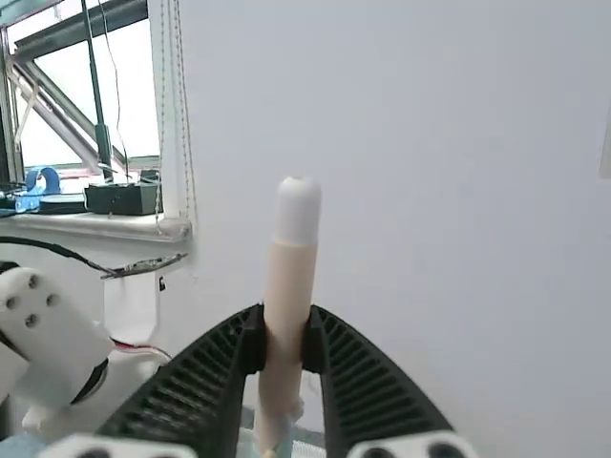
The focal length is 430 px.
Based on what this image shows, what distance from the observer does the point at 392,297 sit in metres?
0.506

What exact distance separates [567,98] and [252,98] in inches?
14.32

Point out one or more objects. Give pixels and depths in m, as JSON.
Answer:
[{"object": "pen", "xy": [292, 259], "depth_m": 0.121}]

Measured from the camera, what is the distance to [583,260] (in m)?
0.409

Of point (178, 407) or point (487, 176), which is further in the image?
point (487, 176)

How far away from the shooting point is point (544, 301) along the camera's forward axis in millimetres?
428

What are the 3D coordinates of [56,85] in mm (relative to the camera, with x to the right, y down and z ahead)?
(-706, -395, 1183)

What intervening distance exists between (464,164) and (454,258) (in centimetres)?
9.9

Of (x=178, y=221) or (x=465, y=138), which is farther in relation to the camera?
(x=178, y=221)

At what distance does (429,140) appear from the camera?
46.0 centimetres

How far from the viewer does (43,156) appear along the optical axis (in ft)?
4.172

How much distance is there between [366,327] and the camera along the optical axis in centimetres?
53.5

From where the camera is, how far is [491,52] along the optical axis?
1.375 ft

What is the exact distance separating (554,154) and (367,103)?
19.9 cm

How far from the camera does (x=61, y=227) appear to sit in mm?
864

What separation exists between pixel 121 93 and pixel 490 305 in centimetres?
92.1

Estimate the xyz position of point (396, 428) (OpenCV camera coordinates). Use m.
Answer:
(0.016, 0.038, 0.083)

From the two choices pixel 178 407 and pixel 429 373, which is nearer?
pixel 178 407
